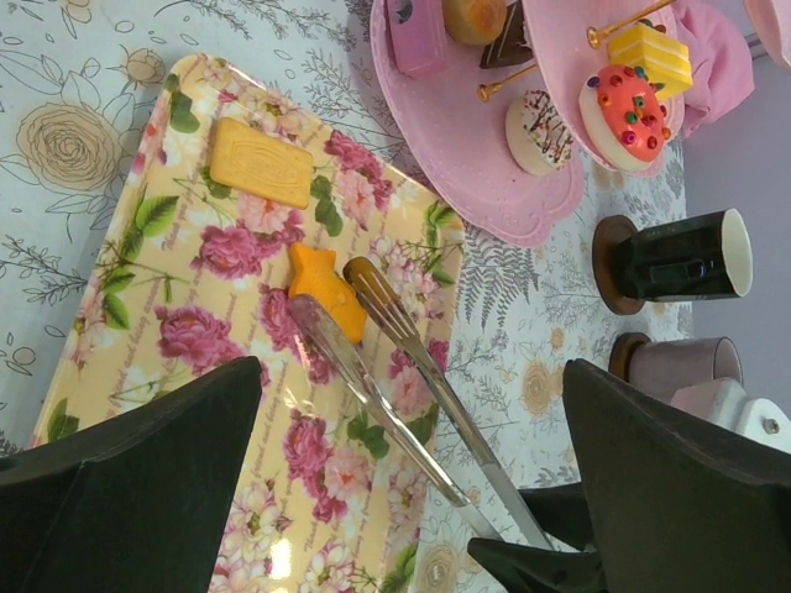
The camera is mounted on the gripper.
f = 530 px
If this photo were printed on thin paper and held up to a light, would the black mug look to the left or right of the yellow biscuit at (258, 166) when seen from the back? left
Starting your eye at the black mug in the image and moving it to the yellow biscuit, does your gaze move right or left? left
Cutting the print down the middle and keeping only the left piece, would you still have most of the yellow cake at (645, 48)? no
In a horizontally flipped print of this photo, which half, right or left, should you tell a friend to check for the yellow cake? left
